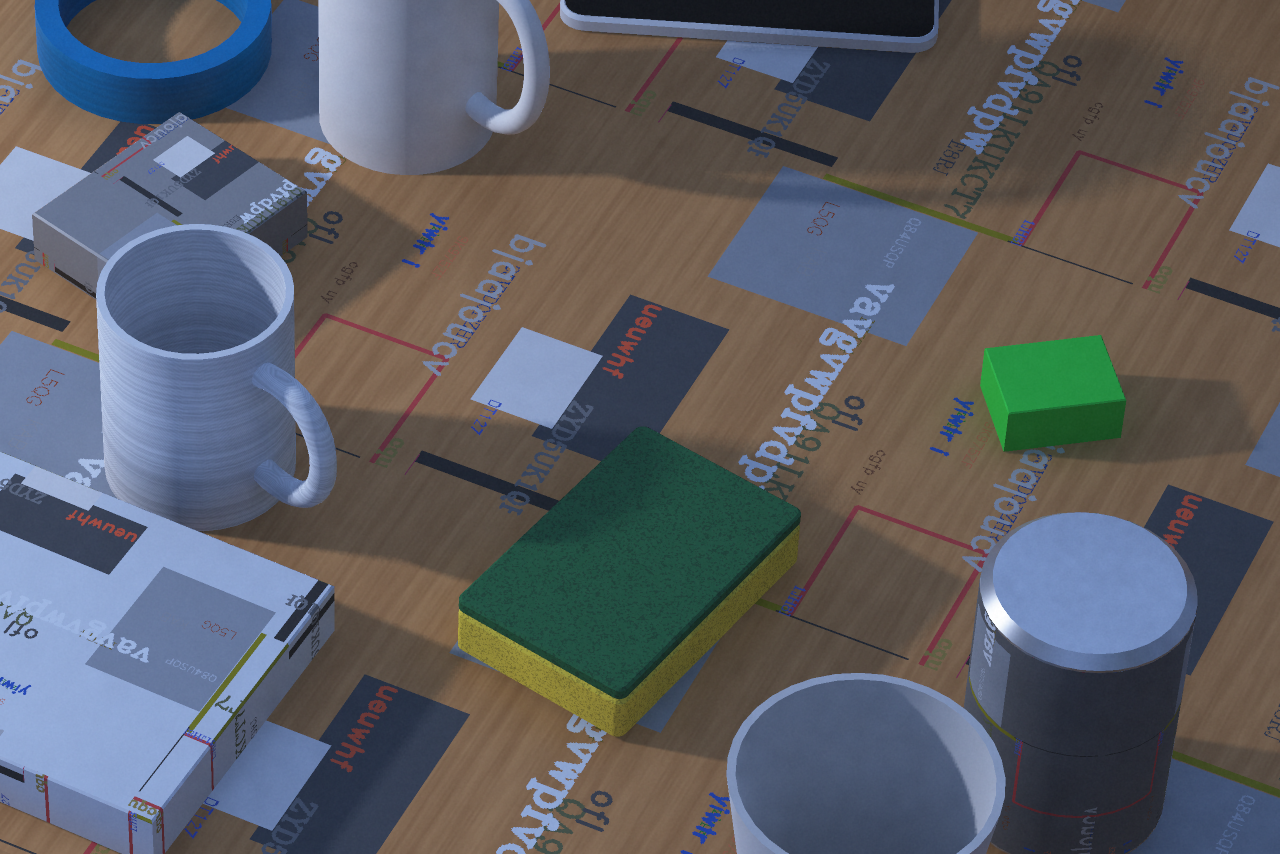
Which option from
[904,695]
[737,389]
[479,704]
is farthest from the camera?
[737,389]

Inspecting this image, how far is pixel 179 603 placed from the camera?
1837 millimetres

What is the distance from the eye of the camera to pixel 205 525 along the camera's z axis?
74.60 inches

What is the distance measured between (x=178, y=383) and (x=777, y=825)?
0.28m

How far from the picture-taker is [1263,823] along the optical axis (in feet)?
5.96

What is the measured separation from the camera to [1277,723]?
1.85m

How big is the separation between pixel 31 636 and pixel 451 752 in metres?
0.15

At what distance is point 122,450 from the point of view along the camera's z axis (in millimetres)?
1884

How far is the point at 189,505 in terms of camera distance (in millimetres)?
1887

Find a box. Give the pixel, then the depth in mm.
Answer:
[164, 196], 1987 mm

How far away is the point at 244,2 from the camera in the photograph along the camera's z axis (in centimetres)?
208.7

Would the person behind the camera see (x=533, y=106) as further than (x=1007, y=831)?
Yes

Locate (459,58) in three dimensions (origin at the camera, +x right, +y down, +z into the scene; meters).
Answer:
(-0.070, -0.143, 2.005)

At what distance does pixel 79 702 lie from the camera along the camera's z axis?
1.80m

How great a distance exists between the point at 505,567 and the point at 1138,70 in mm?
405

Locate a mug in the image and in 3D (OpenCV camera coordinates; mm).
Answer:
(205, 380), at (-155, -17, 1842)

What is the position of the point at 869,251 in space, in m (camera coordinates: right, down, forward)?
(0.090, -0.069, 2.018)

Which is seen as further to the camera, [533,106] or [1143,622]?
[533,106]

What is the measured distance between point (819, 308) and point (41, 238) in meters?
0.30
